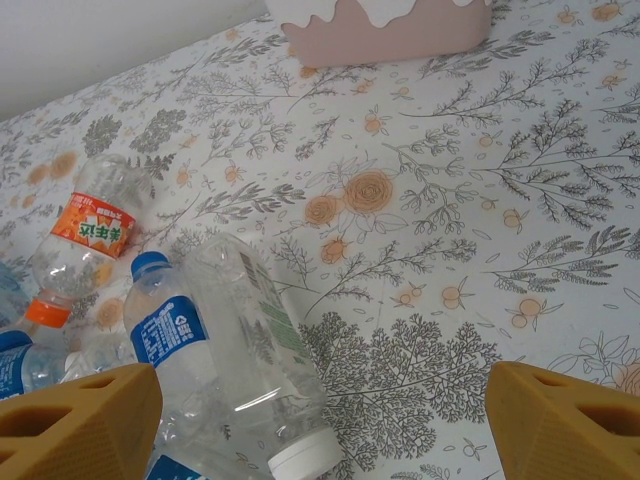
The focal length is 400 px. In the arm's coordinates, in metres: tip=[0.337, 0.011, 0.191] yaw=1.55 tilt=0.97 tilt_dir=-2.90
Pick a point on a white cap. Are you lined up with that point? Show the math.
White cap: at (314, 454)
Where the gripper would land if lowered straight down: (420, 413)
Offset right in the picture ≈ -0.052 m
Offset up in the picture ≈ -0.021 m
Picture right, in the arm's axes = (cos(yaw), sin(yaw)) = (cos(1.55), sin(1.55)) = (0.021, 1.000)
Picture up, in the arm's axes = (-sin(yaw), cos(yaw)) = (-1.000, 0.021)
Move = offset right × picture right + offset up × picture up = -0.052 × (0.021, 1.000) + (-0.021) × (-1.000, 0.021) = (0.020, -0.052) m
Target = tip + move = (0.337, 0.011) + (0.020, -0.052) = (0.357, -0.041) m
Distance to move = √(0.020² + (-0.052)²) = 0.056 m
Lined up (within 0.02 m)? 0.056 ≥ 0.02, so no
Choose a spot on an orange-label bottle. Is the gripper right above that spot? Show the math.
Orange-label bottle: at (90, 222)
Where the gripper would land if lowered straight down: (420, 413)
Offset right in the picture ≈ -0.253 m
Offset up in the picture ≈ 0.151 m
Picture right, in the arm's axes = (cos(yaw), sin(yaw)) = (cos(1.55), sin(1.55)) = (0.021, 1.000)
Picture up, in the arm's axes = (-sin(yaw), cos(yaw)) = (-1.000, 0.021)
Move = offset right × picture right + offset up × picture up = -0.253 × (0.021, 1.000) + 0.151 × (-1.000, 0.021) = (-0.156, -0.250) m
Target = tip + move = (0.337, 0.011) + (-0.156, -0.250) = (0.181, -0.239) m
Distance to move = √((-0.156)² + (-0.250)²) = 0.295 m
Lined up (within 0.02 m)? 0.295 ≥ 0.02, so no
